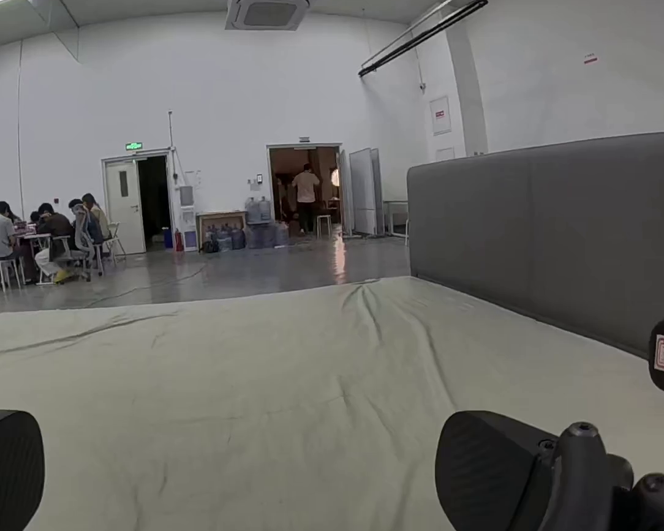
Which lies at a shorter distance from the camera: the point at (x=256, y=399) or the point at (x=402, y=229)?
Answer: the point at (x=256, y=399)
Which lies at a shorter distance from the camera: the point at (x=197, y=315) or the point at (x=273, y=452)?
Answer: the point at (x=273, y=452)
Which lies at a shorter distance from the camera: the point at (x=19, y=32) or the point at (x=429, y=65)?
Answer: the point at (x=19, y=32)
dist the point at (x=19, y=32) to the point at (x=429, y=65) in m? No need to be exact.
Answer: 9.6 m
